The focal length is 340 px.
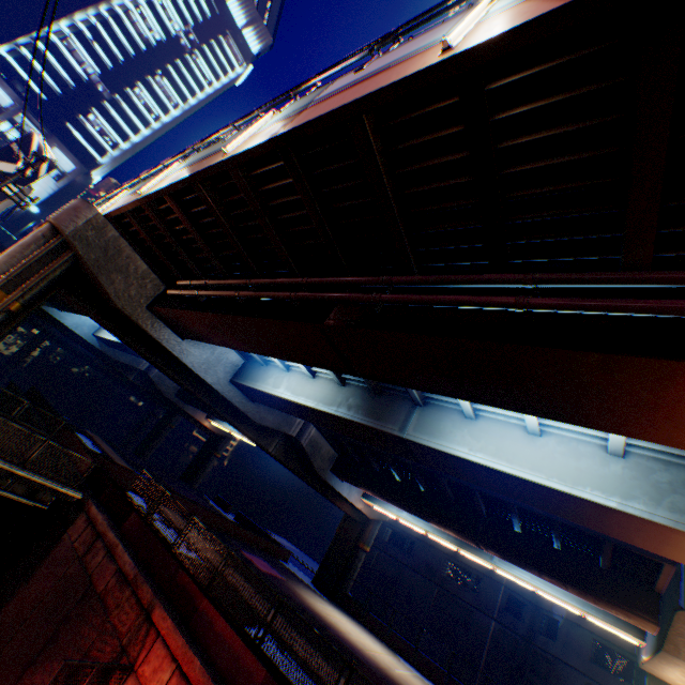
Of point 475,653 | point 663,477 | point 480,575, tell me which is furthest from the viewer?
point 480,575

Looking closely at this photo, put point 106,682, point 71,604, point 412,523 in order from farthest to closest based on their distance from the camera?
point 412,523 → point 71,604 → point 106,682

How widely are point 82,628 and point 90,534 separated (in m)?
3.71

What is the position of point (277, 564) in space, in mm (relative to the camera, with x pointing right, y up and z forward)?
(-5409, -18551, 28609)

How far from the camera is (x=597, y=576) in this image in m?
15.0

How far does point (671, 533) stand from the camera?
721cm

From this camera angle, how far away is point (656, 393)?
178 inches

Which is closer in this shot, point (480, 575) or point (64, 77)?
point (480, 575)

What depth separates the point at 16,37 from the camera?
38.3 meters

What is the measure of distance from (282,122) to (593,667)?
4182 centimetres

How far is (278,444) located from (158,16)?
62.6 m

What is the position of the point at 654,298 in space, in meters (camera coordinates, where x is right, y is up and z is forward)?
(4.21, 0.60, 4.62)

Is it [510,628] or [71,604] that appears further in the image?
[510,628]

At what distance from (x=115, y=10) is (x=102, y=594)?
65078mm

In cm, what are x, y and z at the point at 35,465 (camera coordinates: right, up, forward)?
(-1300, -520, 1452)

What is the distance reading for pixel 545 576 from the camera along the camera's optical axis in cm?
1658

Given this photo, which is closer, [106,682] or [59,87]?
[106,682]

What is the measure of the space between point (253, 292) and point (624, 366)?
833 centimetres

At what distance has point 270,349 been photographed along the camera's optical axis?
36.1ft

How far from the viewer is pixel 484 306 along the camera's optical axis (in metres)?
5.54

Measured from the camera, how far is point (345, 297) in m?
7.44

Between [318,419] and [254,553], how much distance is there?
18.6 metres

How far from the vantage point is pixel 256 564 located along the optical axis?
930 inches
